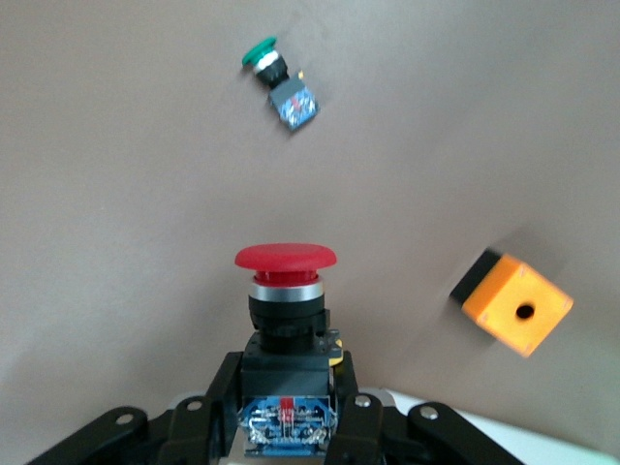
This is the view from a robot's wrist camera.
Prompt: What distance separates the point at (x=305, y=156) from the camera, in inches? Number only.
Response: 15.0

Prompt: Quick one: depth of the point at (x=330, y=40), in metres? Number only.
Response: 0.355

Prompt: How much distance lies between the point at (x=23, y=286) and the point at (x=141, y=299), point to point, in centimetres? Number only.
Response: 11.9

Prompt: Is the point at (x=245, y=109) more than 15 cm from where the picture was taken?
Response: yes

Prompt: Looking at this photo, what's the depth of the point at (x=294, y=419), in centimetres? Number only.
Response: 13.8

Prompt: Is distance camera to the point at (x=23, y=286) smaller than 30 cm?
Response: no

